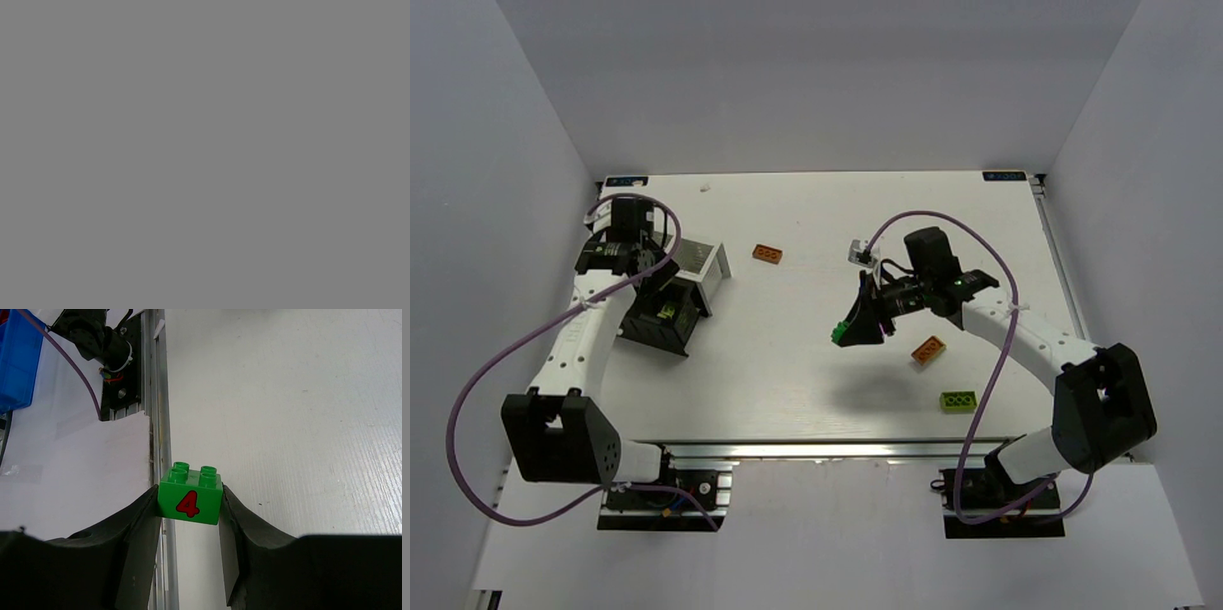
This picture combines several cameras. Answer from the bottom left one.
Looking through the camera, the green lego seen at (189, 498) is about 0.123 meters away.
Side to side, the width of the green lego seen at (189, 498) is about 0.031 meters.
